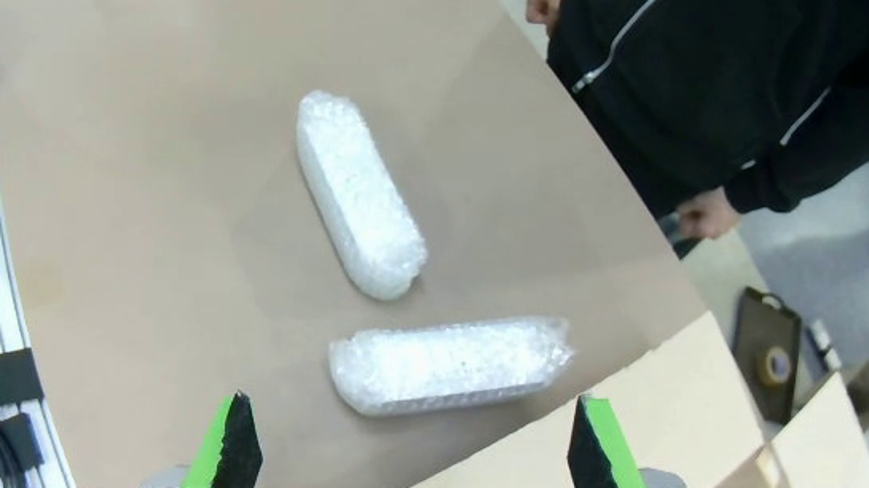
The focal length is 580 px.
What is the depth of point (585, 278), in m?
0.520
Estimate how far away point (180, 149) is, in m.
0.525
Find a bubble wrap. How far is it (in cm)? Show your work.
Location: (367, 217)
Endpoints: (306, 96), (403, 292)
Size in pixels = √((403 − 306)² + (292 − 96)²) = 219 px
Real size ≈ 18.0 cm
Distance = focal length × real size ÷ size in pixels = 580 × 18.0 ÷ 219 = 47.7 cm
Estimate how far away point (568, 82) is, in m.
0.695
